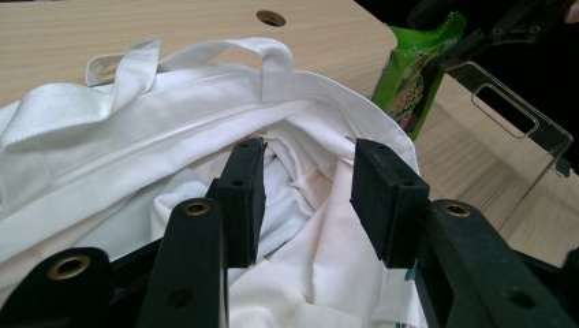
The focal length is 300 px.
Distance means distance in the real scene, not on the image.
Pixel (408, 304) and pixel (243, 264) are four inches apart.
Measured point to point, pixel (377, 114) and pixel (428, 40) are three inches apart.
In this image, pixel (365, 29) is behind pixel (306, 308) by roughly fifteen inches.
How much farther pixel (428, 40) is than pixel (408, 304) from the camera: four inches.
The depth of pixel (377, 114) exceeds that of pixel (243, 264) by six inches.
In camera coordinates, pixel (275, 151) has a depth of eleven inches.
